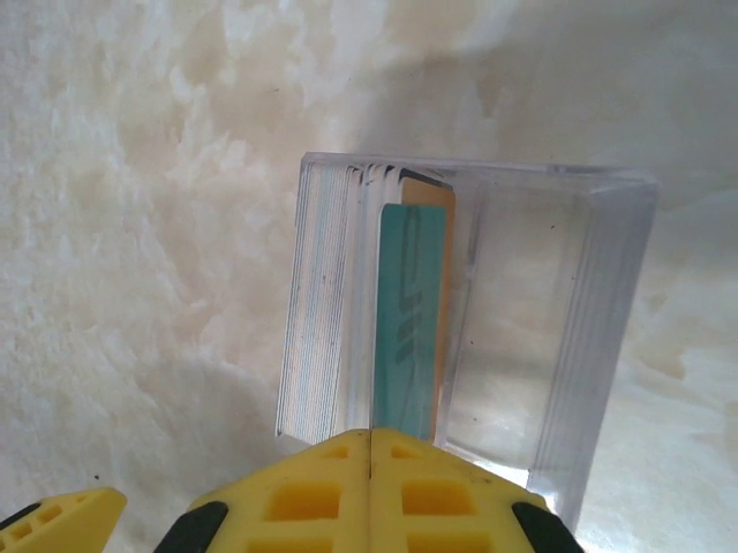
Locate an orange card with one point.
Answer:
[446, 301]

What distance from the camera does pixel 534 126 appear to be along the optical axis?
14.9cm

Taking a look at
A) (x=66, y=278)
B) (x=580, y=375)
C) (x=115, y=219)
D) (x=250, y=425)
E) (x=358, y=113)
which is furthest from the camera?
(x=66, y=278)

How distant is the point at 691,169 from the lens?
0.414 ft

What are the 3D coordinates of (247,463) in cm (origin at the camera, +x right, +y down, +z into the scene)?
(-6.6, 9.8, 24.3)

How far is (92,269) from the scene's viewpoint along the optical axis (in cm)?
32.2

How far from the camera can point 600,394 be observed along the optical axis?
0.14 m

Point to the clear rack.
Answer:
(577, 346)

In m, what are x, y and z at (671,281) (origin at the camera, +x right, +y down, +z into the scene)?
(0.088, 0.000, 0.131)

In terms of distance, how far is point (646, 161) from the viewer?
132 millimetres

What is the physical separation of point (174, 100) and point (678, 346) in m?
0.26

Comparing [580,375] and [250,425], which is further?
[250,425]

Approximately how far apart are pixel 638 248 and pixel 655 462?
0.07 m

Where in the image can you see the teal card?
(411, 312)

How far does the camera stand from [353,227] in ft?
0.37

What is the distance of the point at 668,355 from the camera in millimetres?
133

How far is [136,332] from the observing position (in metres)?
0.29

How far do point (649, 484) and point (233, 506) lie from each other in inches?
5.24

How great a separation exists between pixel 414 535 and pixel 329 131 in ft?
0.56

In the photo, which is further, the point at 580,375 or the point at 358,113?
the point at 358,113
